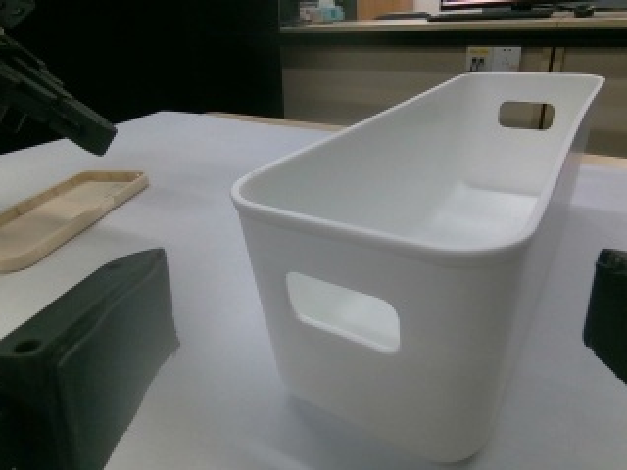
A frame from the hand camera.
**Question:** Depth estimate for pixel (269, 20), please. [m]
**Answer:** That's 1.375 m.

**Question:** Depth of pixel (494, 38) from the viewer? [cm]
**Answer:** Approximately 112.0 cm.

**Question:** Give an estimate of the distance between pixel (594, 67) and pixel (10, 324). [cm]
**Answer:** About 151.9 cm apart.

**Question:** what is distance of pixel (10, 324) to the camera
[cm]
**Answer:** Somewhere near 24.9 cm.

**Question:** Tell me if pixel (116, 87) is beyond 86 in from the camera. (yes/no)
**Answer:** No

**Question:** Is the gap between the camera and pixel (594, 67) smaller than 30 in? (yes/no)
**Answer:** No

